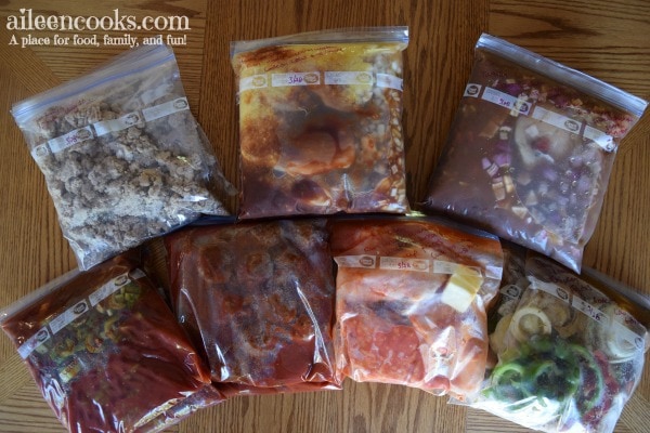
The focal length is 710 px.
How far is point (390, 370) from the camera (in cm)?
100.8
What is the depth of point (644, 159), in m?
1.106
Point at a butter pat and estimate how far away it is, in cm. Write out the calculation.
Location: (462, 288)
Endpoints: (452, 306), (472, 269)
Apparent size = sqrt((472 - 452)^2 + (306 - 269)^2) = 42 px
Physical size: about 6.1 cm
Distance = focal length * physical size / apparent size = 710 * 6.1 / 42 = 103.1 cm
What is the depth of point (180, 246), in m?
1.040
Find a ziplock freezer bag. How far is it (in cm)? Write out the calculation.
Location: (532, 149)
Endpoints: (525, 245), (538, 56)
Apparent size = sqrt((538 - 525)^2 + (245 - 56)^2) = 189 px
Physical size: about 27.7 cm
Distance = focal length * physical size / apparent size = 710 * 27.7 / 189 = 104.1 cm
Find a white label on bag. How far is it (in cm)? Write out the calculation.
Location: (506, 101)
Endpoints: (483, 92), (530, 109)
Apparent size = sqrt((530 - 483)^2 + (109 - 92)^2) = 50 px
Physical size: about 7.3 cm
Distance = focal length * physical size / apparent size = 710 * 7.3 / 50 = 103.7 cm
